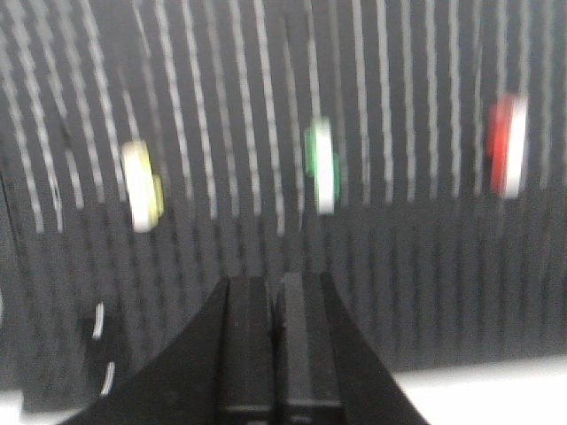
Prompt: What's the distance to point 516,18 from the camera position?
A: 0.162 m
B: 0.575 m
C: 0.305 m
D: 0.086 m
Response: C: 0.305 m

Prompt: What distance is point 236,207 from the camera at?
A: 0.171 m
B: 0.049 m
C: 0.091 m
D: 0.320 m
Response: D: 0.320 m

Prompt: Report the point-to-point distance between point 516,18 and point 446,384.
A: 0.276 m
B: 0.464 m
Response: A: 0.276 m

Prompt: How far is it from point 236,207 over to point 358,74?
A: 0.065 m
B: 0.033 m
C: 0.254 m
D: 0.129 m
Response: D: 0.129 m

